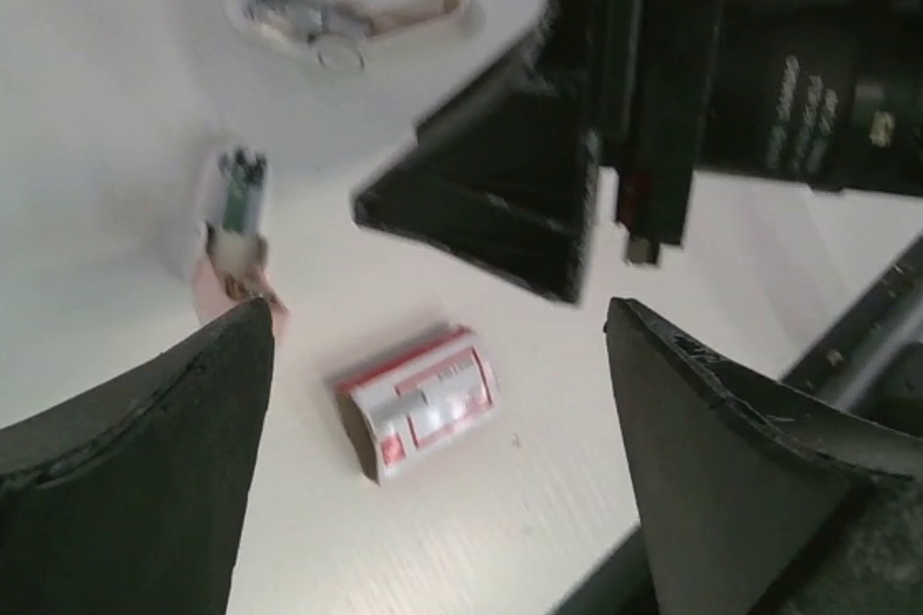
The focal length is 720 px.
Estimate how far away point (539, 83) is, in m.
0.176
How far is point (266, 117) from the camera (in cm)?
30.7
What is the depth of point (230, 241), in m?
0.269
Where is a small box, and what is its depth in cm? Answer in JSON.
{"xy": [416, 399], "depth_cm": 28.7}
